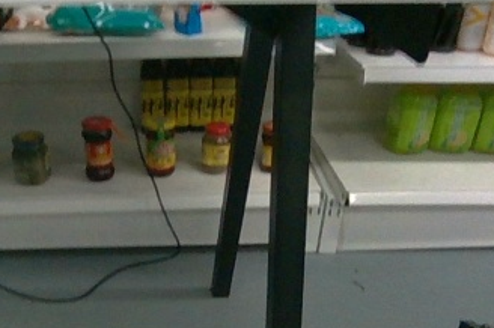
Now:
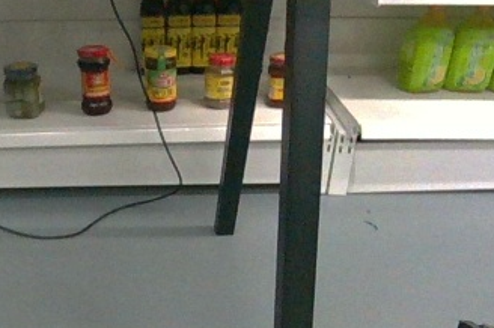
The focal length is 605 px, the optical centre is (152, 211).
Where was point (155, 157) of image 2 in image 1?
[155, 222]
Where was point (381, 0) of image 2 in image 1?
[366, 78]
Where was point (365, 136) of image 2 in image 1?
[352, 201]
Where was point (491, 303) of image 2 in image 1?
out of view
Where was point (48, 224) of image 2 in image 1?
[55, 286]
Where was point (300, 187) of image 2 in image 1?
[283, 299]
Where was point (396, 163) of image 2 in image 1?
[383, 223]
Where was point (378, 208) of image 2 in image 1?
[366, 267]
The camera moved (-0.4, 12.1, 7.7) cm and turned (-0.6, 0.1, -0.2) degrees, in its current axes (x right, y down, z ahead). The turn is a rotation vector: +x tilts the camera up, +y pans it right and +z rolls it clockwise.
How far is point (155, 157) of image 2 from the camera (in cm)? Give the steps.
Same point in image 1: (155, 222)
Lens distortion: small
With the camera's turn undone = (155, 222) rotated by (0.6, -0.1, 0.2) degrees = (154, 216)
Parallax in y = 216 - 157 = 59 px
Pixels from centre = 216 - 211 = 5 px
Depth = (focal length · move down - pixels from centre · move ahead) / parallax = (605 · 12.1 - 5 · 7.7) / 59 = (7320.5 - 38.5) / 59 = 7282 / 59 = 123.4 cm
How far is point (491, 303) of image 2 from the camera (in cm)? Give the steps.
Same point in image 1: out of view, so can't triangulate
Depth ≈ 100.7 cm
